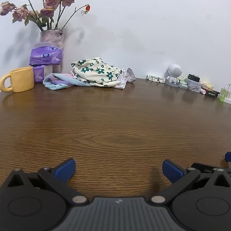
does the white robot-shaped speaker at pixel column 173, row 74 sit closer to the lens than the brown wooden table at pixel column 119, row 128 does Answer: no
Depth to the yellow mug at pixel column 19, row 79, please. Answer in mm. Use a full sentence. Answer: The yellow mug at pixel column 19, row 79 lies at roughly 359 mm from the camera.
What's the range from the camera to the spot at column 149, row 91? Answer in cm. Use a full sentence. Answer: The spot at column 149, row 91 lies at roughly 49.3 cm from the camera.
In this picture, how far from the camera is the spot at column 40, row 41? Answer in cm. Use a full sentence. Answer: In this image, the depth of the spot at column 40, row 41 is roughly 50.6 cm.
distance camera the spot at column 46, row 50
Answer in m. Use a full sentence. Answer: Seen from the camera, the spot at column 46, row 50 lies at a depth of 0.448 m.
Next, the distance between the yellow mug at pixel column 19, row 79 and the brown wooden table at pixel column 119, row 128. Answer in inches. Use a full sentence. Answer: The brown wooden table at pixel column 119, row 128 lies at a distance from the yellow mug at pixel column 19, row 79 of about 15.0 in.
